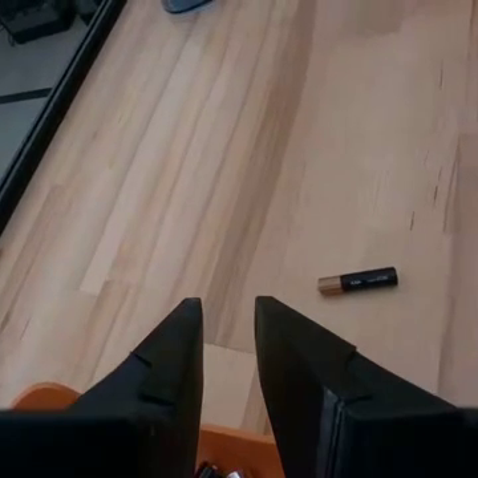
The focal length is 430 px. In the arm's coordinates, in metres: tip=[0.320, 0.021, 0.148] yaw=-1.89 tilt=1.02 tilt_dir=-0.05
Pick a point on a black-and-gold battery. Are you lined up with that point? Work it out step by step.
Black-and-gold battery: at (380, 278)
Where the gripper would land if lowered straight down: (317, 435)
Error right in the image ~ 0.050 m
Error up in the image ~ 0.075 m
Image right, in the arm's axes = (cos(yaw), sin(yaw)) = (cos(-1.89), sin(-1.89)) = (-0.314, -0.949)
Image up, in the arm's axes = (-sin(yaw), cos(yaw)) = (0.949, -0.314)
Move = error right * image right + error up * image up = 0.050 * (-0.314, -0.949) + 0.075 * (0.949, -0.314) = (0.055, -0.071) m
New position = tip + move = (0.320, 0.021) + (0.055, -0.071) = (0.375, -0.050) m
Distance to move = sqrt(0.055**2 + (-0.071)**2) = 0.090 m
Lined up (within 0.02 m)? 0.090 >= 0.02, so no
